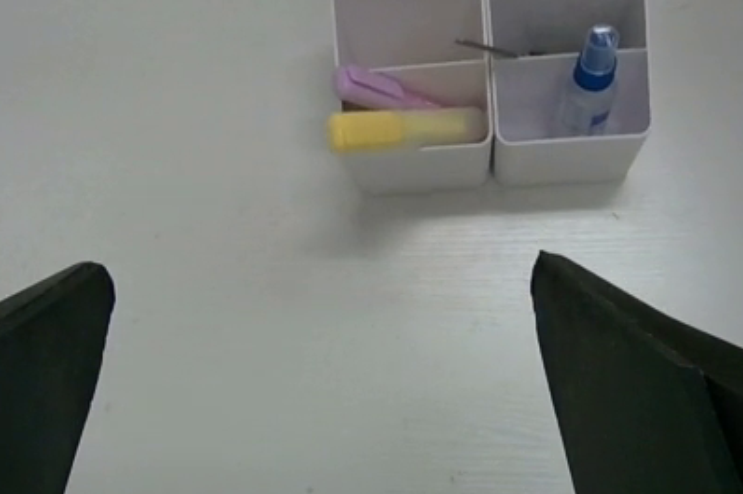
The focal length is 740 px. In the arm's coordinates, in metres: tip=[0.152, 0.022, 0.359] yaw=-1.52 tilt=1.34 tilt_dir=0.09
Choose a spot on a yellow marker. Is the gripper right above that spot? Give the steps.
Yellow marker: pixel (368, 129)
Spot straight below the gripper: (427, 457)
Gap right in the image ≈ -0.018 m
Gap up in the image ≈ 0.170 m
Image right, in the arm's axes = (cos(yaw), sin(yaw)) = (cos(-1.52), sin(-1.52)) = (0.051, -0.999)
Image up, in the arm's axes = (-sin(yaw), cos(yaw)) = (0.999, 0.051)
Move = gap right × image right + gap up × image up = -0.018 × (0.051, -0.999) + 0.170 × (0.999, 0.051) = (0.169, 0.027) m
New position = tip + move = (0.152, 0.022) + (0.169, 0.027) = (0.321, 0.049) m
Length of the move = √(0.169² + 0.027²) = 0.171 m
Lined up (within 0.02 m)? 0.171 ≥ 0.02, so no
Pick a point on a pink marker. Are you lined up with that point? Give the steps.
Pink marker: pixel (368, 90)
Spot straight below the gripper: (427, 457)
Gap right in the image ≈ -0.018 m
Gap up in the image ≈ 0.200 m
Image right, in the arm's axes = (cos(yaw), sin(yaw)) = (cos(-1.52), sin(-1.52)) = (0.051, -0.999)
Image up, in the arm's axes = (-sin(yaw), cos(yaw)) = (0.999, 0.051)
Move = gap right × image right + gap up × image up = -0.018 × (0.051, -0.999) + 0.200 × (0.999, 0.051) = (0.199, 0.028) m
New position = tip + move = (0.152, 0.022) + (0.199, 0.028) = (0.351, 0.050) m
Length of the move = √(0.199² + 0.028²) = 0.201 m
Lined up (within 0.02 m)? 0.201 ≥ 0.02, so no
